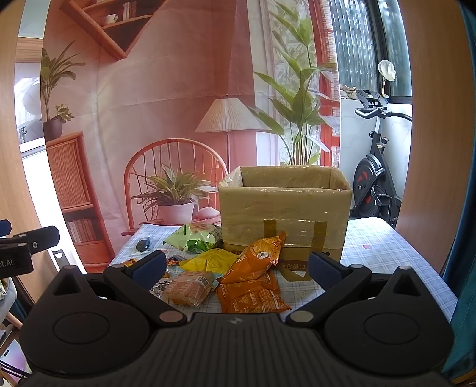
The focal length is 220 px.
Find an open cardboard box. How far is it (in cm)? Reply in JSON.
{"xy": [282, 214], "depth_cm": 45.8}
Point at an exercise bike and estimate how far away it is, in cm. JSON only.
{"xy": [375, 178], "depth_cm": 127.7}
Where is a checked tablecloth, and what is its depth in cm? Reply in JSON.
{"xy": [383, 247], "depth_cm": 54.9}
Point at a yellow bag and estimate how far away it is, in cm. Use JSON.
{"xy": [211, 260], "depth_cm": 48.2}
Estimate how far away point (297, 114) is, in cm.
78.6
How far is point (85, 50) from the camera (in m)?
0.537
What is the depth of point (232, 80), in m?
0.701
